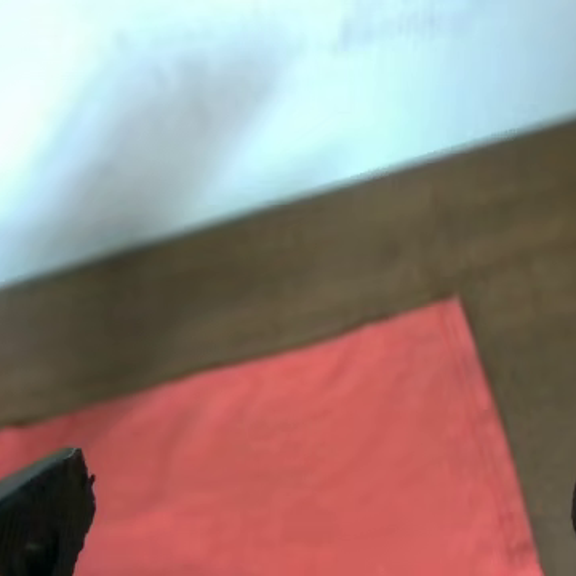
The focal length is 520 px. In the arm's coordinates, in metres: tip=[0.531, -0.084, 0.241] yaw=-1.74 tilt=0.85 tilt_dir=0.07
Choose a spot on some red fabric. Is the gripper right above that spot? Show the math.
Red fabric: at (311, 461)
Spot straight below the gripper: (437, 493)
Error right in the picture: about -0.082 m
Error up in the picture: about 0.019 m
Picture right, in the arm's axes = (cos(yaw), sin(yaw)) = (cos(-1.74), sin(-1.74)) = (-0.168, -0.986)
Picture up, in the arm's axes = (-sin(yaw), cos(yaw)) = (0.986, -0.168)
Move = error right * picture right + error up * picture up = -0.082 * (-0.168, -0.986) + 0.019 * (0.986, -0.168) = (0.033, 0.078) m
Goal = tip + move = (0.531, -0.084) + (0.033, 0.078) = (0.564, -0.006) m
Length of the move = sqrt(0.033^2 + 0.078^2) = 0.085 m
Lined up (within 0.02 m)? 0.085 >= 0.02, so no
